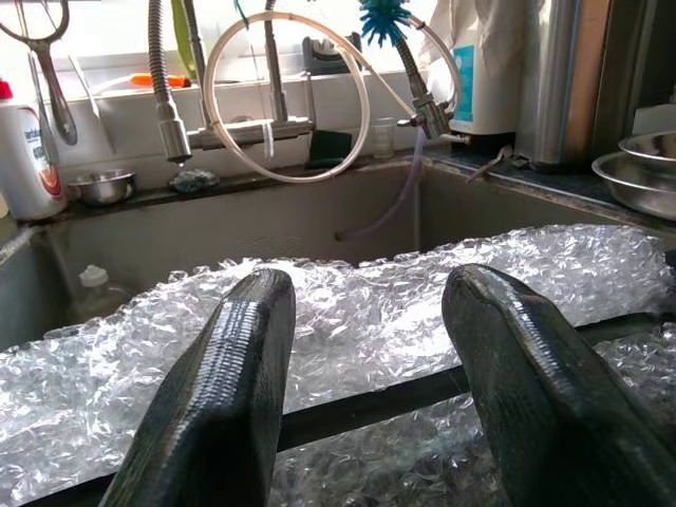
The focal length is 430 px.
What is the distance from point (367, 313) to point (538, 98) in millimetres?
442

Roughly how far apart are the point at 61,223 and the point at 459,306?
58.1 centimetres

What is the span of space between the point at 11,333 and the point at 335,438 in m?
0.408

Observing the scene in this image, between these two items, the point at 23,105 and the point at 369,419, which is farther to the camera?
the point at 23,105

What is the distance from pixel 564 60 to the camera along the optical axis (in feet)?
1.499

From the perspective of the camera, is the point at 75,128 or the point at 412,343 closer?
the point at 412,343

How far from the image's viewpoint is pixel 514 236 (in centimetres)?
22.5

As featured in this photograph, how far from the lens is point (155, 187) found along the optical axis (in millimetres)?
597

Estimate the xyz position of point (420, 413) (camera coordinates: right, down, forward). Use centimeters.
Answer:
(2.8, 5.5, 14.5)

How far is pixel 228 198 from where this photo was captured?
23.53 inches

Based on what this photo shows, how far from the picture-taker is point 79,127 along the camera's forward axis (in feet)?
1.800

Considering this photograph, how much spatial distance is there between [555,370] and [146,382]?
131mm

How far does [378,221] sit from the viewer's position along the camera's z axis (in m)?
0.683

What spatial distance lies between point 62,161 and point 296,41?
37.1 centimetres

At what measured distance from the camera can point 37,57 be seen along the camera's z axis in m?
0.505

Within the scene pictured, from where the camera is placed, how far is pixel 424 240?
2.268ft

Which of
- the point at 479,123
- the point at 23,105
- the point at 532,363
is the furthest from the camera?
the point at 479,123

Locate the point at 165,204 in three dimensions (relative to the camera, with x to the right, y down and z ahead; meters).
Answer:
(-0.239, -0.070, 0.569)

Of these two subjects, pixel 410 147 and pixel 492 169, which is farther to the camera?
pixel 410 147

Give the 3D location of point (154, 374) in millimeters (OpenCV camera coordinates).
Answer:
(-65, 41, 145)

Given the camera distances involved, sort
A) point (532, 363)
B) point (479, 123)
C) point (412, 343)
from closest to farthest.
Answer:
point (532, 363)
point (412, 343)
point (479, 123)

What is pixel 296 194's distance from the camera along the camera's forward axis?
0.629m

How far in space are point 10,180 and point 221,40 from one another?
1.002 ft
